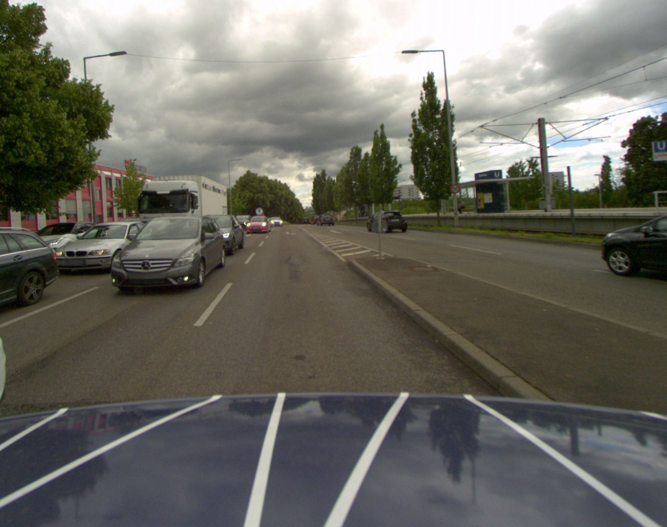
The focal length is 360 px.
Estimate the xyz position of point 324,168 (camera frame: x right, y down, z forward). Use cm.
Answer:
(-223, -1968, 7386)

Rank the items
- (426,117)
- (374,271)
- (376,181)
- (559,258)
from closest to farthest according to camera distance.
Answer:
1. (374,271)
2. (559,258)
3. (426,117)
4. (376,181)

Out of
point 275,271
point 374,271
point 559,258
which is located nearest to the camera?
point 374,271

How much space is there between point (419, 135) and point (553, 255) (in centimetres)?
1567

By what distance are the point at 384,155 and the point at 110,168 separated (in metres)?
31.8

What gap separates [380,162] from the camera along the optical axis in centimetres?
3542

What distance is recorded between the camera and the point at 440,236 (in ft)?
66.6

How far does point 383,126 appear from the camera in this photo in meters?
35.6

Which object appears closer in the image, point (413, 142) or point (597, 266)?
point (597, 266)

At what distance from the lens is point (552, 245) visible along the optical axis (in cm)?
1470

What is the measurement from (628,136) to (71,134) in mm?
54891

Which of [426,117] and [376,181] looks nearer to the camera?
[426,117]

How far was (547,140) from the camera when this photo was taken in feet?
85.1

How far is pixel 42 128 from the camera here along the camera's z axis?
1161 centimetres

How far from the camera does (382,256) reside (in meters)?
12.9

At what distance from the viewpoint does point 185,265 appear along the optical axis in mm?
6977

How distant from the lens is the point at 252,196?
70.1m

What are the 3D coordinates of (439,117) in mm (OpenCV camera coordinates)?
(7387, -10339, 25835)

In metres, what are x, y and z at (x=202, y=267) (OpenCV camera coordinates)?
(-2.85, 0.10, 7.58)

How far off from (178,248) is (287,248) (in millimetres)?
8991

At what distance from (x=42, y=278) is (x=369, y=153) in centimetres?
3859

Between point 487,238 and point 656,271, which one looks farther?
point 487,238

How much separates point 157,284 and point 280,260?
20.2ft
